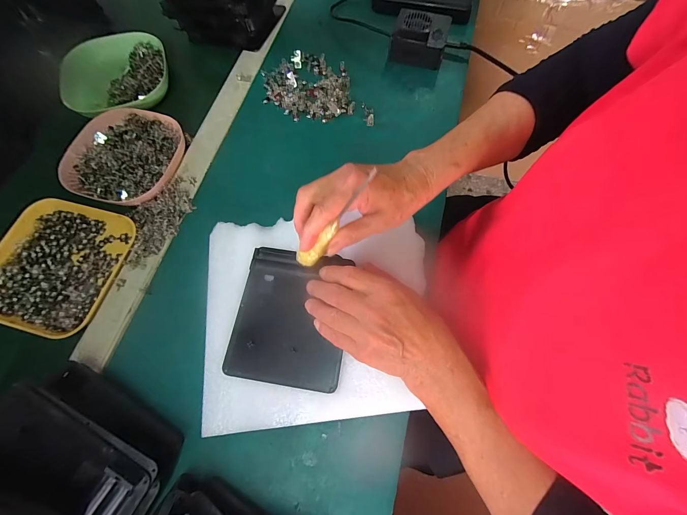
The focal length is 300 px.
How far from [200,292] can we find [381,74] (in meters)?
0.394

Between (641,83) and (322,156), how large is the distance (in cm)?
29.8

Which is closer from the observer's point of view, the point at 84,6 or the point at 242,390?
the point at 242,390

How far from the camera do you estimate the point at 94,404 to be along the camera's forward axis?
0.905ft

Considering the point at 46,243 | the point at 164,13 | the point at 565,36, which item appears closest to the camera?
the point at 46,243

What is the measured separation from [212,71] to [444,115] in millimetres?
366

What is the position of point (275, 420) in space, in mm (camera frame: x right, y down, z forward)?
(-62, 149, 275)

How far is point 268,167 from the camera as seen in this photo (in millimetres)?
387

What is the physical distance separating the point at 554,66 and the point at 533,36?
2.129 ft

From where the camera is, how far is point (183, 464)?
26.8 cm

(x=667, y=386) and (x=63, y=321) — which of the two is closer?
(x=667, y=386)

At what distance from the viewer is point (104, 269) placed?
0.346m

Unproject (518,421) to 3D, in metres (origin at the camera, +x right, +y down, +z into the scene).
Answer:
(0.125, 0.118, 0.216)

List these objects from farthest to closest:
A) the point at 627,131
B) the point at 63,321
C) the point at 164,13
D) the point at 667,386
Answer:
the point at 164,13 > the point at 63,321 > the point at 627,131 > the point at 667,386

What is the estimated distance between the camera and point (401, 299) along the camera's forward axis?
258mm

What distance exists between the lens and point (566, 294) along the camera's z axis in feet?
0.647

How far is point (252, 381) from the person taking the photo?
28.5 centimetres

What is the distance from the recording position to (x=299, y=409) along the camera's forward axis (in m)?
0.279

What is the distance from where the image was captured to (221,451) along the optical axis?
275 mm

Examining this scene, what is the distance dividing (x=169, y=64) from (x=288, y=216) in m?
0.349

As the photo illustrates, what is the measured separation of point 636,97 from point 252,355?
363 mm

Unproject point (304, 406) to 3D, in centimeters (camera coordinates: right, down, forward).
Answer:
(-3.6, 13.8, 27.9)

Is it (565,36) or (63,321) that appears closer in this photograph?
(63,321)
